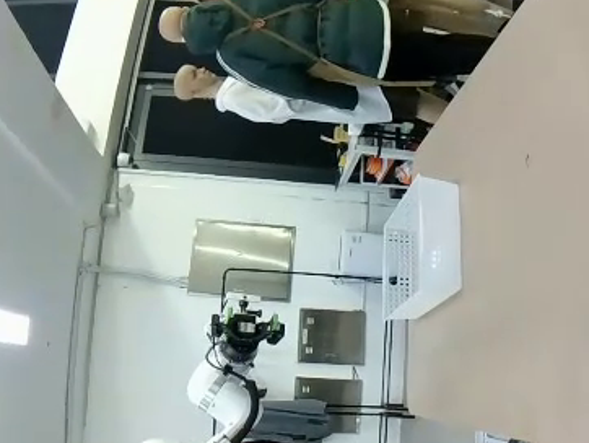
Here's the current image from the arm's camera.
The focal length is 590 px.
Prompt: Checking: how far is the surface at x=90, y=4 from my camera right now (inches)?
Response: 166.6

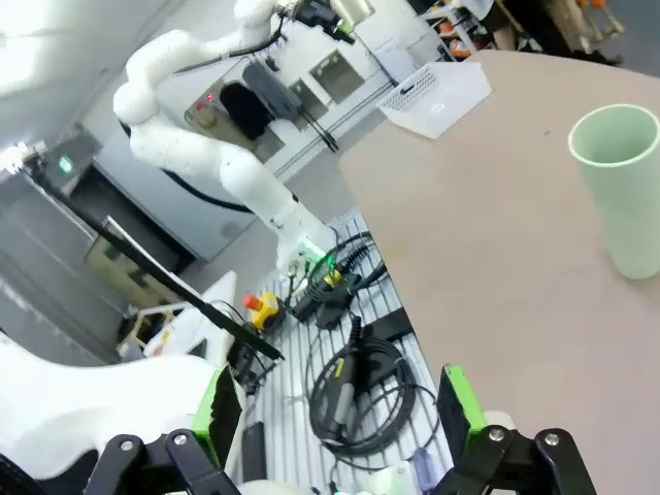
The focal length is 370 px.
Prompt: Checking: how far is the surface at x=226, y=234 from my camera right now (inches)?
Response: 163.8

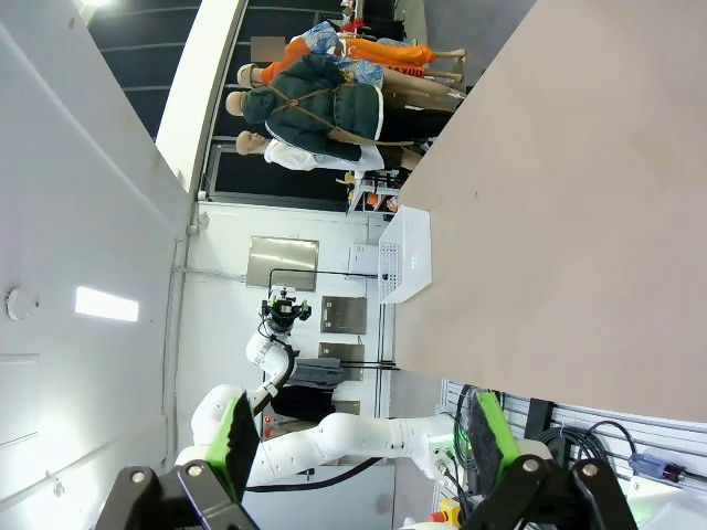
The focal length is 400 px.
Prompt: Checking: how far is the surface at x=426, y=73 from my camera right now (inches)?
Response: 114.2

